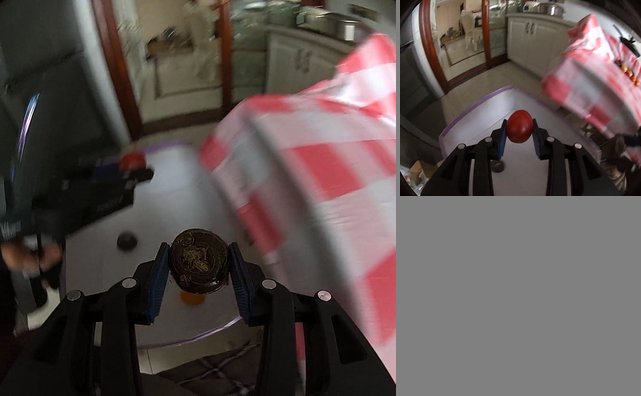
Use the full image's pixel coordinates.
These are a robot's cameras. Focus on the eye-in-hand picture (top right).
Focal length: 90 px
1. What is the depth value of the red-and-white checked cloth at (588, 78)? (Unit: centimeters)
13.2 cm
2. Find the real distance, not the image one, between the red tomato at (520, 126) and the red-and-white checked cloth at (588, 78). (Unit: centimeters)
14.5 cm
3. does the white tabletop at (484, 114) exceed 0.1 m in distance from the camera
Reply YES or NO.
YES
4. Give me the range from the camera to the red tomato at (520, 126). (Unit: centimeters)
9.7 cm
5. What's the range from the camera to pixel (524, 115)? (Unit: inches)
4.1 in
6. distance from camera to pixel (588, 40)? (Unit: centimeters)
20.9 cm
